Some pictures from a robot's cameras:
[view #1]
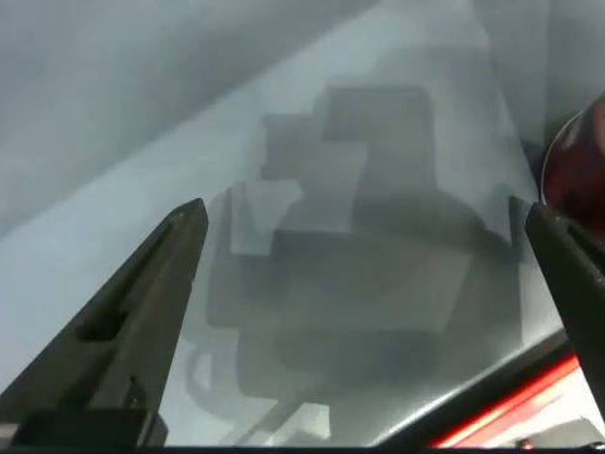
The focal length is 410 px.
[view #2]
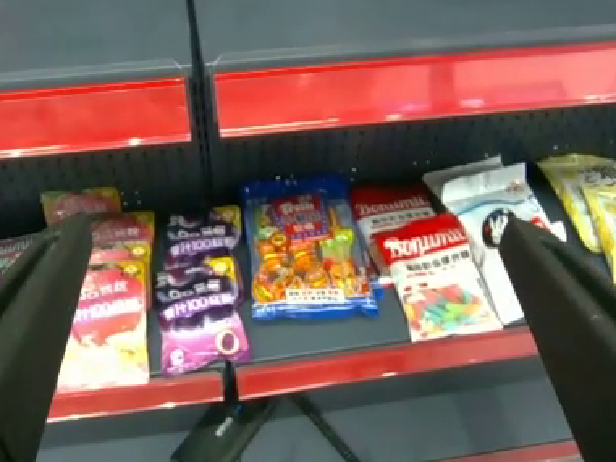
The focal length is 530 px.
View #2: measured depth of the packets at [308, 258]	28 inches.
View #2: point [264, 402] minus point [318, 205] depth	8 inches.
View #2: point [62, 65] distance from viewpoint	13 inches.
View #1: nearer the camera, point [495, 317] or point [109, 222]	Point [495, 317].
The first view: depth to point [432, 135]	6 inches.
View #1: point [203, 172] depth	6 inches.
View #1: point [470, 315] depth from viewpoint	5 inches.
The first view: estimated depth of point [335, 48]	6 inches.
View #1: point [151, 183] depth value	6 inches.
